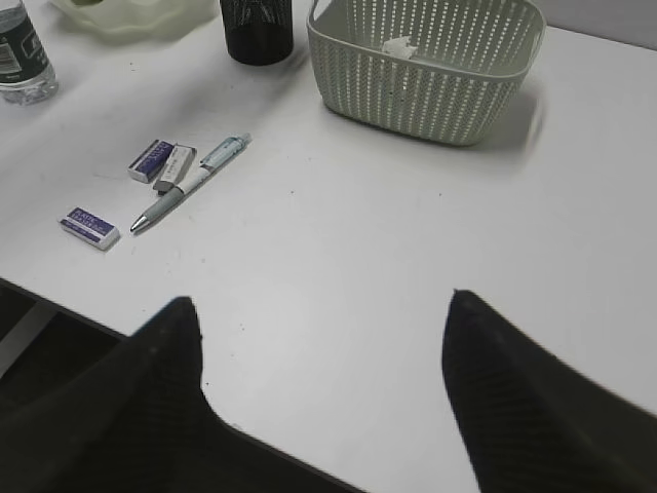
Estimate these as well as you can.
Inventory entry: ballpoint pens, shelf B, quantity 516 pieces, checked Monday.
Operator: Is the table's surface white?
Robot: Yes, the table's surface is white.
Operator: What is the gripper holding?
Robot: Nothing
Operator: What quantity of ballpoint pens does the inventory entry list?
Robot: 516 pieces
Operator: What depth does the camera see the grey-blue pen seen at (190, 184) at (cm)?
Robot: 44.2 centimetres
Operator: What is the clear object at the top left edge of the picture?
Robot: A plastic bottle
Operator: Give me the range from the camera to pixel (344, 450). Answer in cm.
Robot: 31.4 centimetres
